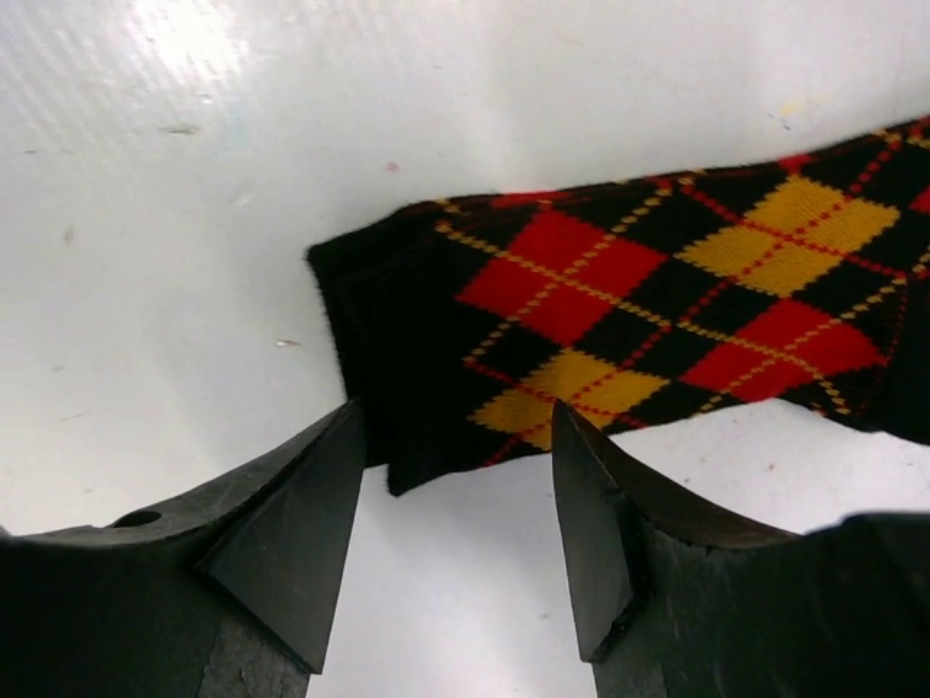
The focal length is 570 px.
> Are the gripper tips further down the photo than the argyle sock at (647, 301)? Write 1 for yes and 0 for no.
1.
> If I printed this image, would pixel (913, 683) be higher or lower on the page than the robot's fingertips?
Pixel (913, 683) is lower in the image.
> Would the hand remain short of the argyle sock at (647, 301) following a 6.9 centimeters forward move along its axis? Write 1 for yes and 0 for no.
0
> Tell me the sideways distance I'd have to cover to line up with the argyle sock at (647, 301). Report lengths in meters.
Roughly 0.052 meters to the right.
